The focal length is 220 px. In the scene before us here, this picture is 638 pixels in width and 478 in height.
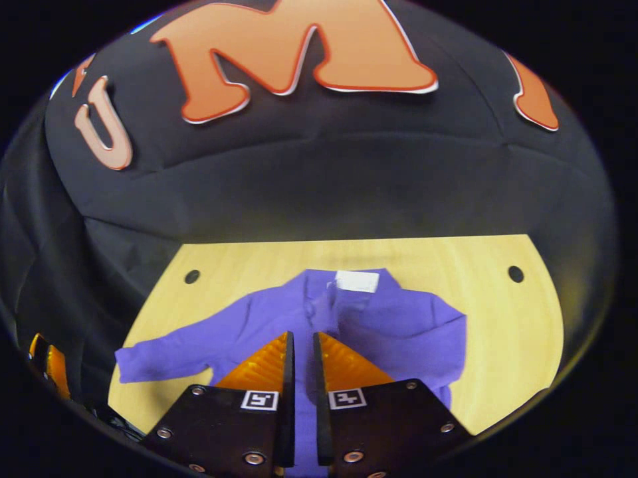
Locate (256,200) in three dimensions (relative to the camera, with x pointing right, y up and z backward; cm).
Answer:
(-12.8, 9.0, -42.0)

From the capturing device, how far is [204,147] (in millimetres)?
302

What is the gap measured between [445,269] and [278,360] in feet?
1.473

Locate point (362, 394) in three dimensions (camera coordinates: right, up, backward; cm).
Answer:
(2.0, -7.0, -6.3)

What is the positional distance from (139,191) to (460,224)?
804 millimetres

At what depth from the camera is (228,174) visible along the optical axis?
0.358 m

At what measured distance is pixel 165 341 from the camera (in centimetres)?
33.4

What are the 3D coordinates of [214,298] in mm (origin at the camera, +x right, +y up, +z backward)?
(-244, -159, -440)

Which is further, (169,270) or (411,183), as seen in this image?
(169,270)

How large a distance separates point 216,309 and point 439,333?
0.463 metres

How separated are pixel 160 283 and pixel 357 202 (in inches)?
23.81

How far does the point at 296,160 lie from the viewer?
32.8 cm

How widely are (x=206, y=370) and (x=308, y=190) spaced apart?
0.443 metres

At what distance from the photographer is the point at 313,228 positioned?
497 mm

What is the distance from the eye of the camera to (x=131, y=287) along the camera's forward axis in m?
0.552

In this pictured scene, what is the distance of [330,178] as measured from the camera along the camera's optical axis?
35.7 cm

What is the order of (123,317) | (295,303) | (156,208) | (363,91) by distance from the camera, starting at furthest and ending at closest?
(123,317) > (156,208) > (295,303) > (363,91)

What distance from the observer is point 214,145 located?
30.0 cm

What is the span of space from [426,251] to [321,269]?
0.261 meters

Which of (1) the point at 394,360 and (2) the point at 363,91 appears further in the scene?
(1) the point at 394,360

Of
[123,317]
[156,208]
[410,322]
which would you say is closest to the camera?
[410,322]

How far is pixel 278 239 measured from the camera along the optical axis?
554mm

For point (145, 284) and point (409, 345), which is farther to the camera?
point (145, 284)
